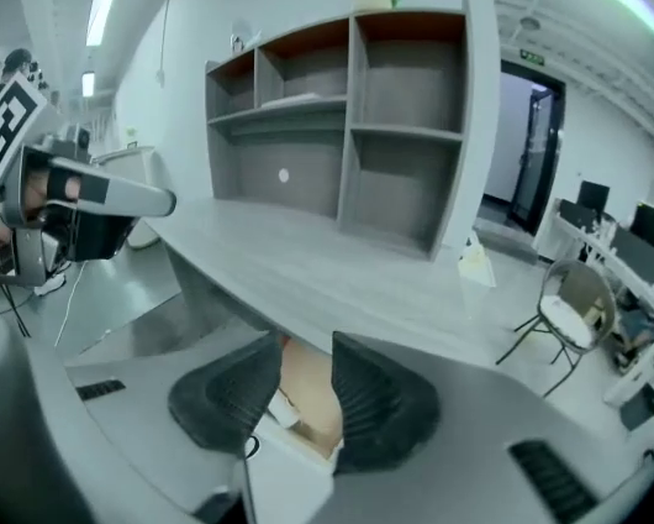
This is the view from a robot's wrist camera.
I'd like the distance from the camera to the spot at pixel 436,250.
approx. 41.7 centimeters
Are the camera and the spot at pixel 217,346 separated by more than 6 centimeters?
yes
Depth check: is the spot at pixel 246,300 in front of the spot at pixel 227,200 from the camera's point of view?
yes
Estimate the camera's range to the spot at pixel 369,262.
approx. 39.9 centimeters
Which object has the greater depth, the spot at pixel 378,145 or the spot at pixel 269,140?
the spot at pixel 269,140
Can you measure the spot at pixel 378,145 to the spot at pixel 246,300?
approx. 50.4 centimeters
